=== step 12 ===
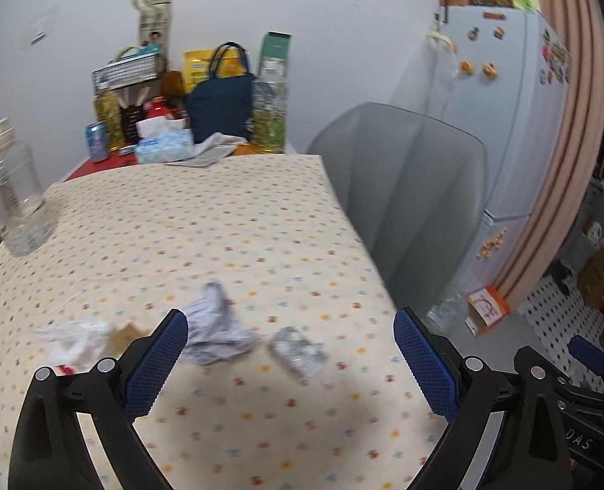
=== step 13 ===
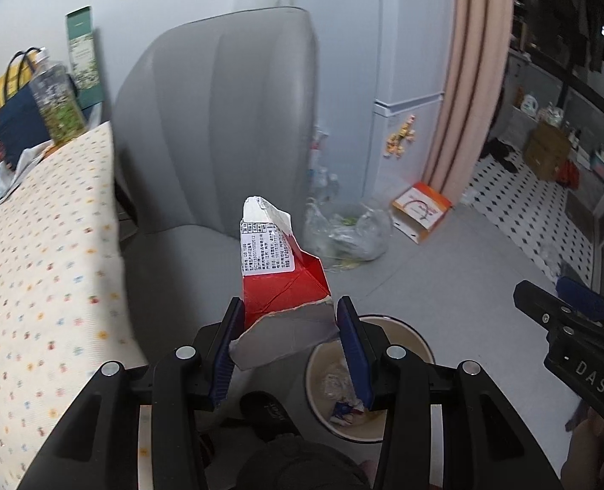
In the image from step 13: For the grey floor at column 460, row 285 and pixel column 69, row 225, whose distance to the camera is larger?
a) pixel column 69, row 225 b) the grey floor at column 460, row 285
b
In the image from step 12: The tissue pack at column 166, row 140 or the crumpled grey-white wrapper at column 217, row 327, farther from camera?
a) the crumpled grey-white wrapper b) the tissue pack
b
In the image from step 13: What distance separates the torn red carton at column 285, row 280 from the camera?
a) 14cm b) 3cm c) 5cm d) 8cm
a
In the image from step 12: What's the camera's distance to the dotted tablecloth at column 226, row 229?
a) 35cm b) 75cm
a
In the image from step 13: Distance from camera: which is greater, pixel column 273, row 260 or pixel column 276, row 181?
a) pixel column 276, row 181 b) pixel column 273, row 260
a
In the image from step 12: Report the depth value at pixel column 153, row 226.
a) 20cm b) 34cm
b
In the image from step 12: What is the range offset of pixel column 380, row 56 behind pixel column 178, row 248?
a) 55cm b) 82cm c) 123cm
a
